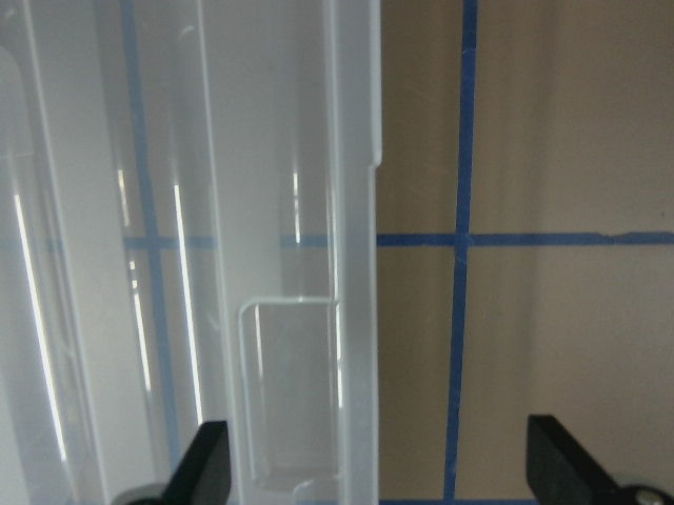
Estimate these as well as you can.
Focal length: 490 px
What distance is the point at x=355, y=282 from the camera at?
(A) 3 inches (B) 15 inches (C) 7 inches
(C) 7 inches
What distance is the point at x=391, y=118 from the camera at?
(A) 14 inches (B) 20 inches
(A) 14 inches
What distance is the point at x=337, y=130 from the camera at?
(A) 3 inches (B) 10 inches (C) 5 inches (D) 7 inches
(D) 7 inches
What distance is the point at x=358, y=359 from the camera at?
(A) 4 inches (B) 14 inches (C) 27 inches (D) 7 inches
(D) 7 inches
What distance is the point at x=225, y=480 from the camera at?
(A) 3 inches (B) 2 inches (C) 6 inches (D) 1 inch
(C) 6 inches
What distance is the point at x=657, y=408 from the camera at?
(A) 28 inches (B) 83 inches (C) 16 inches (D) 48 inches
(C) 16 inches
